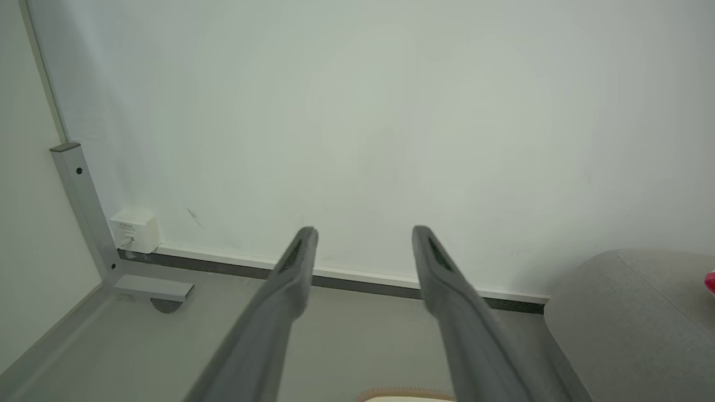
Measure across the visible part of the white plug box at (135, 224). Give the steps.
Real size ≈ 10.6 cm
Edge pixels: (135, 209), (135, 251)
Apparent size = 251 − 209 = 42 px
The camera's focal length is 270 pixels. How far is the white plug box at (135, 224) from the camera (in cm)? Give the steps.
Distance = focal length × real size / apparent size = 270 × 10.6 / 42 = 68.1 cm
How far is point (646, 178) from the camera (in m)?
0.594
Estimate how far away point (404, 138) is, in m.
0.574
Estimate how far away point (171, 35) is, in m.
0.495
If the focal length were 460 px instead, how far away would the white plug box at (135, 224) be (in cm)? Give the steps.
Distance = focal length × real size / apparent size = 460 × 10.6 / 42 = 116.1 cm
